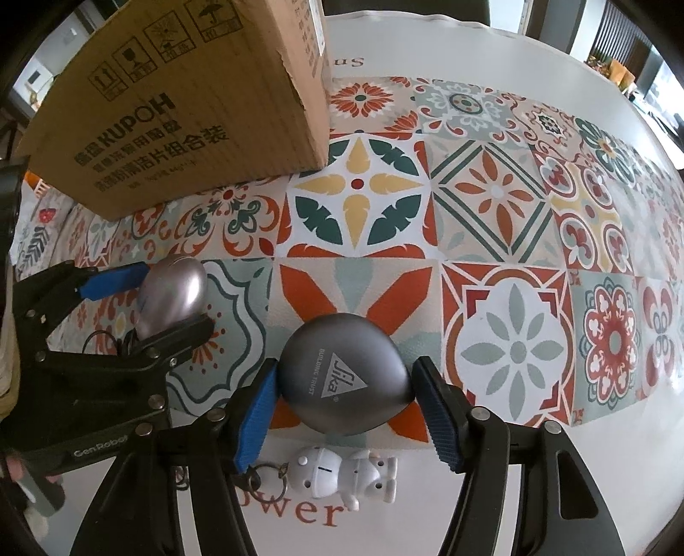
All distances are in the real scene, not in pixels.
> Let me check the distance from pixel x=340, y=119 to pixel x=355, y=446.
21.8 centimetres
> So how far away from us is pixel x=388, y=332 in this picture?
12.9 centimetres
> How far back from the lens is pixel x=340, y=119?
17.1 centimetres
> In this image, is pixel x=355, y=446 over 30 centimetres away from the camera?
No
